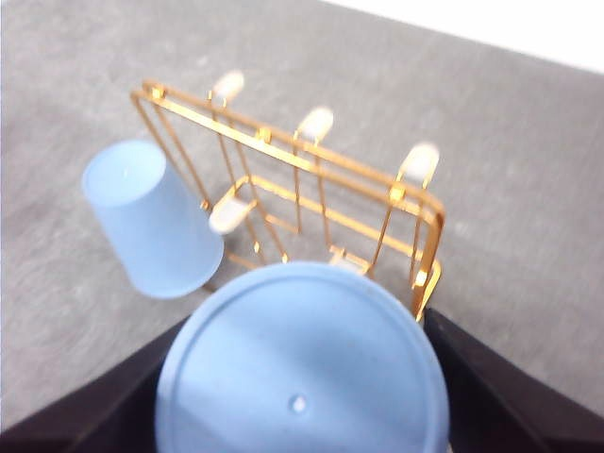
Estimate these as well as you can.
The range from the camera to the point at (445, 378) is 10 cm.
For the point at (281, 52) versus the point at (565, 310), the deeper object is the point at (281, 52).
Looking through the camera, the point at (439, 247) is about 40 cm away.
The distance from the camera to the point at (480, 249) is 40 cm.
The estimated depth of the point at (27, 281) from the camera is 42 cm.
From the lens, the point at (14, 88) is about 60 cm away.
